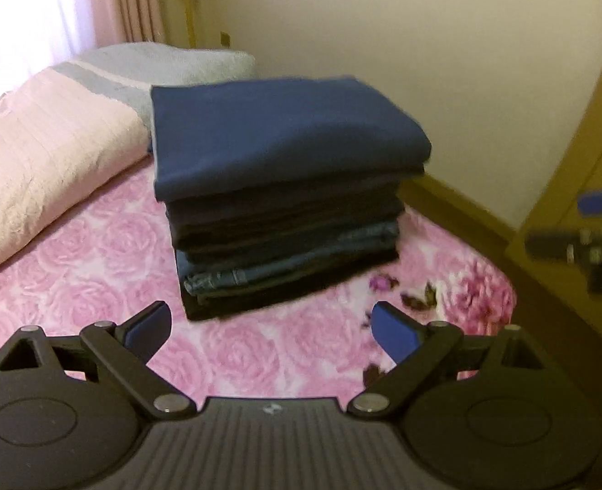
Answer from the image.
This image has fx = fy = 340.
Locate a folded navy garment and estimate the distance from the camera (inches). (274, 132), 14.1 in
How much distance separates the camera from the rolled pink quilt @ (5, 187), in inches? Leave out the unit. 20.0
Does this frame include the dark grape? No.
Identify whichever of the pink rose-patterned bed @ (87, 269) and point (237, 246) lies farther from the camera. pink rose-patterned bed @ (87, 269)
